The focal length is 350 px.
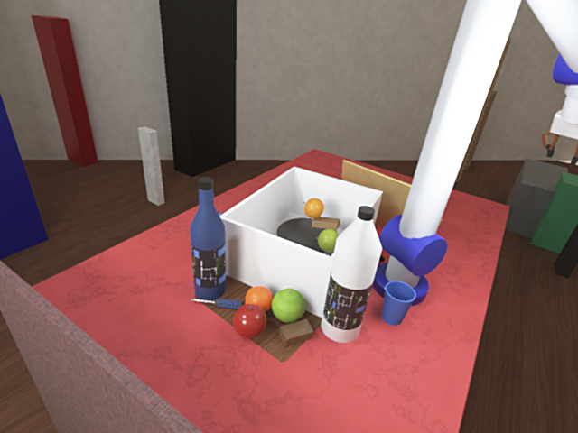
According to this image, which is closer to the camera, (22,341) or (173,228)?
(22,341)

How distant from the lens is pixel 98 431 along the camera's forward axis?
0.72m

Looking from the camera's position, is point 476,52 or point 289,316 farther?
point 289,316

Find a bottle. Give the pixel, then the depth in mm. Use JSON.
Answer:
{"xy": [208, 245], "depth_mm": 755}

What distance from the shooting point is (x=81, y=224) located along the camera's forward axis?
7.404 ft

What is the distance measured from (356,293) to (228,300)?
30.6 cm

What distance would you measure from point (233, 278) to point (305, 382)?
33.6 cm

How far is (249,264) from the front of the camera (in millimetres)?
861

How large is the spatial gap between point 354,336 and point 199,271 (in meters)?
0.38

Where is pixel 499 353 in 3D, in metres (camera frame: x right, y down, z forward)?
(0.989, 0.642, 1.637)

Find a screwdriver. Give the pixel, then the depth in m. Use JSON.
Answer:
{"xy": [222, 303], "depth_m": 0.810}

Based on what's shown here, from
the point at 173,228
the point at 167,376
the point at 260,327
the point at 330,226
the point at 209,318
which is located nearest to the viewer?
the point at 167,376

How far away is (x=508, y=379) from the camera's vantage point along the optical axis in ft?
4.98

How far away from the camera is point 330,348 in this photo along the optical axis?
74.7cm

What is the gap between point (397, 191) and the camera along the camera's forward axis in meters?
1.08

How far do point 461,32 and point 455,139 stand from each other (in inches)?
7.42

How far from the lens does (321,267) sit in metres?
0.76

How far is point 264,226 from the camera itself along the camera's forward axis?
3.504ft

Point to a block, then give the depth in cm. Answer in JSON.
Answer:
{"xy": [296, 332], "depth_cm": 74.6}

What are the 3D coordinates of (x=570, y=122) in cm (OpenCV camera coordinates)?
(71.9, -24.1, 89.1)
